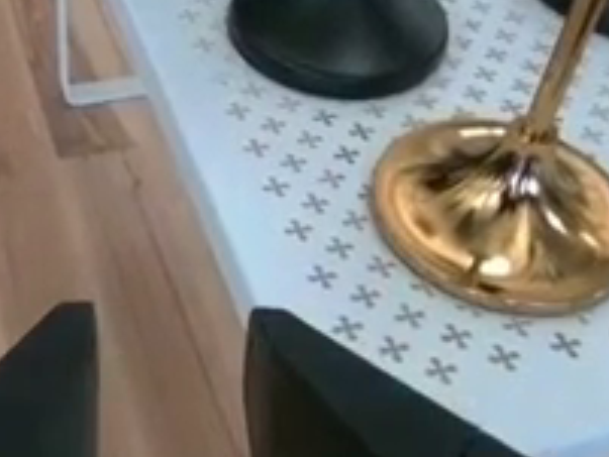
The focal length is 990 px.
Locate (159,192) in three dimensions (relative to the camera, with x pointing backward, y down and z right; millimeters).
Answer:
(-482, -18, -72)

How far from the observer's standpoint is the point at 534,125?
0.26 metres

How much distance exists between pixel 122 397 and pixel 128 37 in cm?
15.8

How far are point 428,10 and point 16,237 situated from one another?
228 mm

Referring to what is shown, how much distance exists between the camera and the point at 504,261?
10.12 inches

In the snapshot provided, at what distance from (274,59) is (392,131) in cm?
4.1

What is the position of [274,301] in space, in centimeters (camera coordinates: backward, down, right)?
(-24.6, 1.8, -0.8)

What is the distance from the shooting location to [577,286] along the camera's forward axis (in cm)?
26.0

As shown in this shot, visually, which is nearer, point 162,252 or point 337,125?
point 337,125

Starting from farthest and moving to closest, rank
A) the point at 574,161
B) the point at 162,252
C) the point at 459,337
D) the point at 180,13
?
the point at 162,252, the point at 180,13, the point at 574,161, the point at 459,337

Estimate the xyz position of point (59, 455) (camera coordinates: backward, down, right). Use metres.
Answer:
(-0.074, 0.017, -0.019)

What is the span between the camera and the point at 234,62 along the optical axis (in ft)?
1.01

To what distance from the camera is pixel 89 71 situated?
0.54 metres

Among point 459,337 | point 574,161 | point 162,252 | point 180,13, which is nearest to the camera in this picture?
point 459,337

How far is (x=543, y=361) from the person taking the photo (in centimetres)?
24.8

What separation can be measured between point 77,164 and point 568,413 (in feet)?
1.02

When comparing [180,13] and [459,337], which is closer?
[459,337]

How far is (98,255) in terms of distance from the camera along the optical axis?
450 mm

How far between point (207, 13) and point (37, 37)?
0.26 metres

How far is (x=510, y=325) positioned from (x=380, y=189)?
48mm

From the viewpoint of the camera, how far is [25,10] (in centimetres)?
56.8

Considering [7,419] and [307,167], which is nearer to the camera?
[7,419]

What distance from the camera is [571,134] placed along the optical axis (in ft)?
1.01
